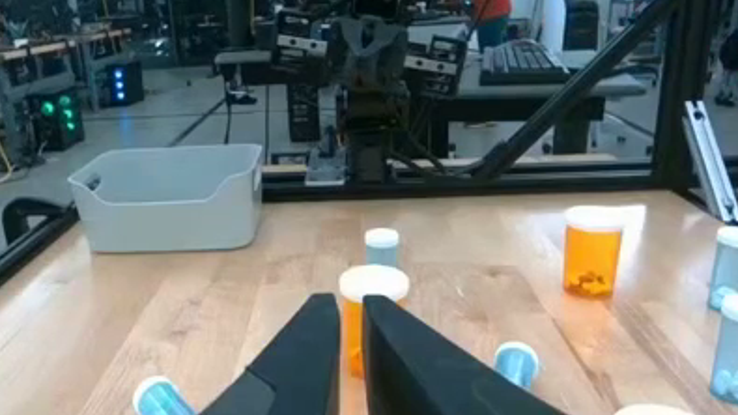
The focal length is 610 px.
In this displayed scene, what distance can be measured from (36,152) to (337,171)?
4.251 metres

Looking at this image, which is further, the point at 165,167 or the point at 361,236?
the point at 165,167

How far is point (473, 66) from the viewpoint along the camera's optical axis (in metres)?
1.279

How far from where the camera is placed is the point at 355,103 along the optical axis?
0.722 meters

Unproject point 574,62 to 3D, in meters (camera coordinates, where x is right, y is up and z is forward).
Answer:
(0.413, 0.295, 1.295)

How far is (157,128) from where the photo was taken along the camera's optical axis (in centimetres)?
454.0

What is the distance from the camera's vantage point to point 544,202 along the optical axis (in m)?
0.733

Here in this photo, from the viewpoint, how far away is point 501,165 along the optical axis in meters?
0.754

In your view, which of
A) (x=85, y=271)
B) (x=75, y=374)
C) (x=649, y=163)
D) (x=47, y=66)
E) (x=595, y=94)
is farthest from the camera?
(x=47, y=66)

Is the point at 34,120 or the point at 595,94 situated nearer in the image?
the point at 595,94

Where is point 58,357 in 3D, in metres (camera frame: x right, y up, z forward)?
(-0.230, -0.112, 0.422)

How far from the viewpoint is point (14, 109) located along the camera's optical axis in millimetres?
4036

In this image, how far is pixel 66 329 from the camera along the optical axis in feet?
1.510

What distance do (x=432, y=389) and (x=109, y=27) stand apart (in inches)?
213.57

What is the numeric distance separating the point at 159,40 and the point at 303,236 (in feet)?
15.887

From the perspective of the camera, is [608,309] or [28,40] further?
[28,40]

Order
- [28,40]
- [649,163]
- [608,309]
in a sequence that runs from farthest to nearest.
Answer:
[28,40]
[649,163]
[608,309]

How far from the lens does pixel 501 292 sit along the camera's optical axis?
0.522 meters

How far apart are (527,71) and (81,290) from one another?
2.824 ft

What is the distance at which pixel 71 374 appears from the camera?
403 mm

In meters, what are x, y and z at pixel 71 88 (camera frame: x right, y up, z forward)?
(-2.334, 0.934, 4.515)

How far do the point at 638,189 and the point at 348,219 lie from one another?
35.6cm

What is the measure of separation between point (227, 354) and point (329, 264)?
0.172m
